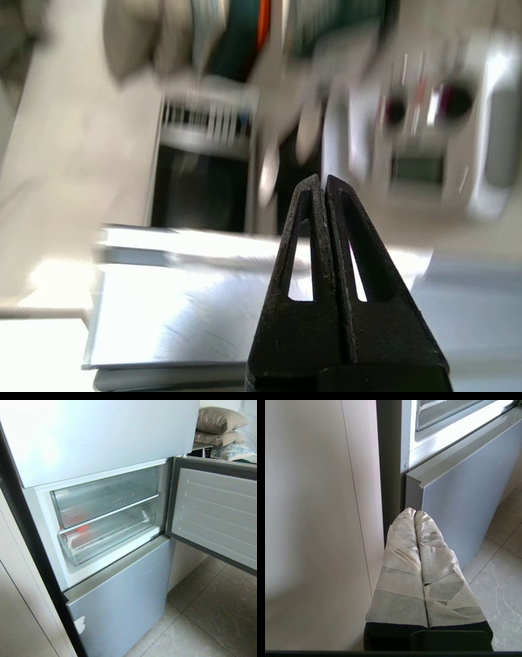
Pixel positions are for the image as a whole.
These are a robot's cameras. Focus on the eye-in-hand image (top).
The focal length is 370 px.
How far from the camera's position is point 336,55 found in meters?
0.56

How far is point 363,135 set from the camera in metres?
0.50

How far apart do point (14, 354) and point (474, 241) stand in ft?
2.20

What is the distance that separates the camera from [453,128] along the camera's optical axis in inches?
13.22

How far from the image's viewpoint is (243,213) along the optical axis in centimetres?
99.8

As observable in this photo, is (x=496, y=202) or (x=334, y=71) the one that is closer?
(x=496, y=202)

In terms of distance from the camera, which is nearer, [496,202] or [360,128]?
[496,202]

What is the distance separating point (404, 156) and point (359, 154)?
0.11m

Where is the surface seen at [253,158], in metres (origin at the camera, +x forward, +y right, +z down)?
(1.038, -0.018, -0.101)

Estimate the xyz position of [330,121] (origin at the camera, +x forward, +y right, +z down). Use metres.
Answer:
(0.554, 0.104, -0.111)

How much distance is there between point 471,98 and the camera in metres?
0.32

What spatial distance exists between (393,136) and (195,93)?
2.603ft

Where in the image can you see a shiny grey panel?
(181, 314)

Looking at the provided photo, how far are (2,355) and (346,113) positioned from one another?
63.3 cm

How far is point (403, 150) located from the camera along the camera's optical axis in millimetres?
399

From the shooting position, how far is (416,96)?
38.7 cm

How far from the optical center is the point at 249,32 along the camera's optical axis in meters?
1.15
